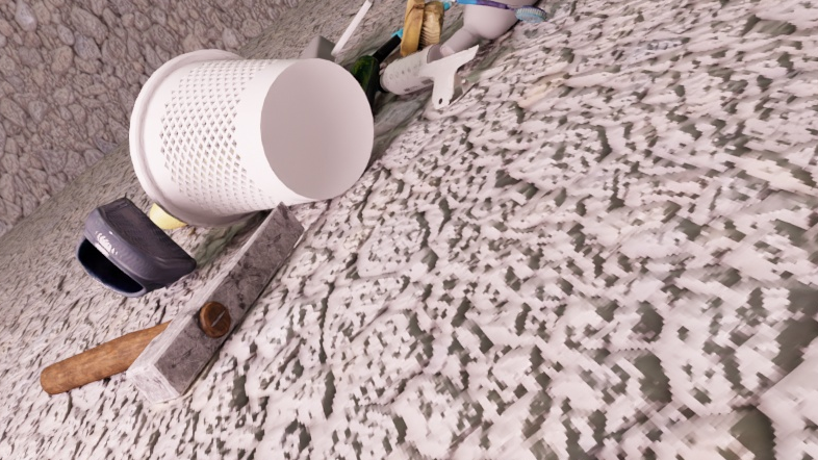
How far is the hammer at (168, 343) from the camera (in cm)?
90.1
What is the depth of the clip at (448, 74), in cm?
93.6
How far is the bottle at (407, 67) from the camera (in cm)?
105.0
